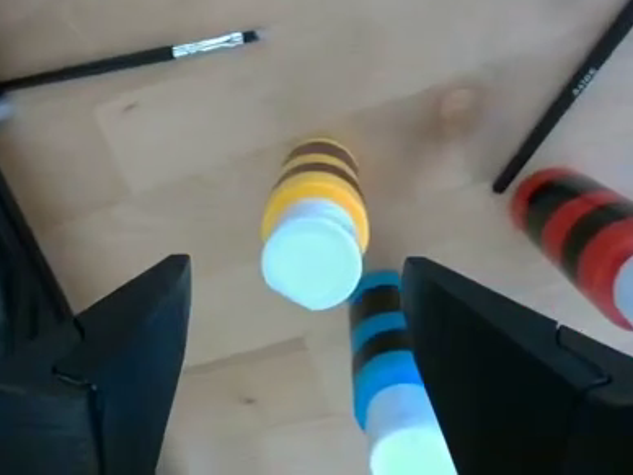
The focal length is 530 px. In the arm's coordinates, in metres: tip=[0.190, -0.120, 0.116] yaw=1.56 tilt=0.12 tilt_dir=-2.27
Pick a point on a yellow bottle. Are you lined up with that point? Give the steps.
Yellow bottle: at (314, 222)
Where the gripper would land: (296, 223)
Offset right in the picture: about 0.005 m
Offset up in the picture: about 0.000 m
Picture right, in the arm's axes = (cos(yaw), sin(yaw)) = (cos(1.56), sin(1.56)) = (0.011, 1.000)
Picture up, in the arm's axes = (-sin(yaw), cos(yaw)) = (-1.000, 0.011)
Move = offset right * picture right + offset up * picture up = 0.005 * (0.011, 1.000) + 0.000 * (-1.000, 0.011) = (0.000, 0.005) m
Target = tip + move = (0.190, -0.120) + (0.000, 0.005) = (0.190, -0.115) m
Distance to move = sqrt(0.000^2 + 0.005^2) = 0.005 m
Lined up (within 0.02 m)? 0.005 < 0.02, so yes
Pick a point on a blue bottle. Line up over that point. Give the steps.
Blue bottle: at (385, 361)
Where the gripper would land: (296, 223)
Offset right in the picture: about 0.032 m
Offset up in the picture: about -0.060 m
Picture right, in the arm's axes = (cos(yaw), sin(yaw)) = (cos(1.56), sin(1.56)) = (0.011, 1.000)
Picture up, in the arm's axes = (-sin(yaw), cos(yaw)) = (-1.000, 0.011)
Move = offset right * picture right + offset up * picture up = 0.032 * (0.011, 1.000) + (-0.060) * (-1.000, 0.011) = (0.060, 0.031) m
Target = tip + move = (0.190, -0.120) + (0.060, 0.031) = (0.250, -0.089) m
Distance to move = sqrt(0.060^2 + 0.031^2) = 0.068 m
Lined up already (within 0.02 m)? 0.068 >= 0.02, so no
